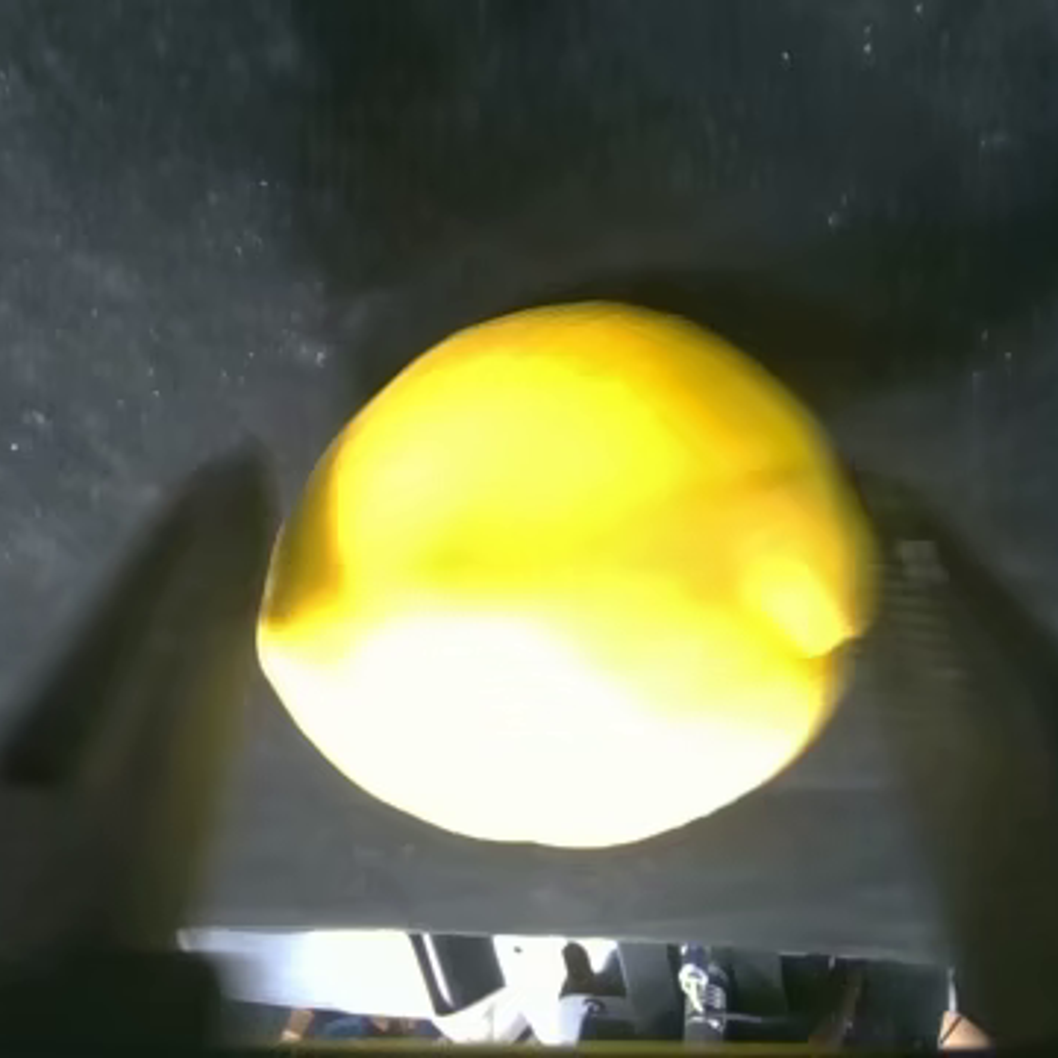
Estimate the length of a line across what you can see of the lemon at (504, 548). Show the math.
Physical size ~ 6.3 cm
Endpoints: (319, 464), (833, 698)
Size in pixels = sqrt((833 - 319)**2 + (698 - 464)**2) = 565 px
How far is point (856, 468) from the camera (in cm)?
13.4
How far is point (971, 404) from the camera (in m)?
0.122
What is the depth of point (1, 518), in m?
0.174
